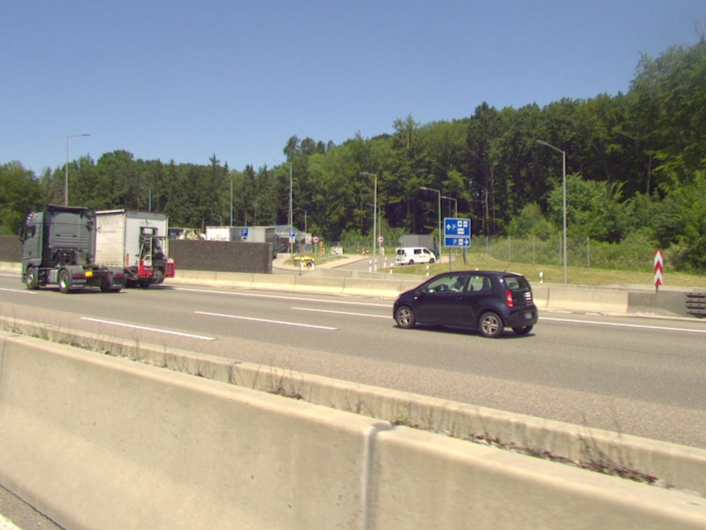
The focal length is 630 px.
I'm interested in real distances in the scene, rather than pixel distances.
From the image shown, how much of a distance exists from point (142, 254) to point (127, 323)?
599 inches

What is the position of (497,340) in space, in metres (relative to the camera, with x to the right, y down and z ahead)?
(3.21, 1.63, 14.10)

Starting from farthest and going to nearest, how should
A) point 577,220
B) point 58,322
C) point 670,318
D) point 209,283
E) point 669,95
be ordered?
point 669,95, point 577,220, point 209,283, point 670,318, point 58,322

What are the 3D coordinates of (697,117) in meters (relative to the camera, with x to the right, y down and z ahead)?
(35.61, -14.84, 64.06)

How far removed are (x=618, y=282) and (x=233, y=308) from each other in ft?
87.0

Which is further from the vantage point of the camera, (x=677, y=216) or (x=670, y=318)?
(x=677, y=216)

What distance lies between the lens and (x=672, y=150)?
236 ft

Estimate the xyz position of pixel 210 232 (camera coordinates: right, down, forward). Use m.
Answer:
(-15.28, -3.42, 67.73)

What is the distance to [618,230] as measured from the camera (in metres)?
57.5

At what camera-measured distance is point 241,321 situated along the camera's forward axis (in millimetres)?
17431

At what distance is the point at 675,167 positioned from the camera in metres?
68.7

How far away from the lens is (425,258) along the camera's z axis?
235 feet

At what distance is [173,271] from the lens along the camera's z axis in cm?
3078

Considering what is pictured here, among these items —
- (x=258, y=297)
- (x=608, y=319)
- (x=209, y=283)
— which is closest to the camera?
(x=608, y=319)

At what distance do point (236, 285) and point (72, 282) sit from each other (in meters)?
10.7

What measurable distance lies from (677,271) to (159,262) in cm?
3379

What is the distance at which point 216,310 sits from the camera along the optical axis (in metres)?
21.6

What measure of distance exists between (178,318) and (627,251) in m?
38.4

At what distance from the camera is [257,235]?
69.4m

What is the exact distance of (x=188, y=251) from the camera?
33.1 metres

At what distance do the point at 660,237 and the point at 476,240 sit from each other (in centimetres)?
1719

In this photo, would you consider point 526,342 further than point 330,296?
No
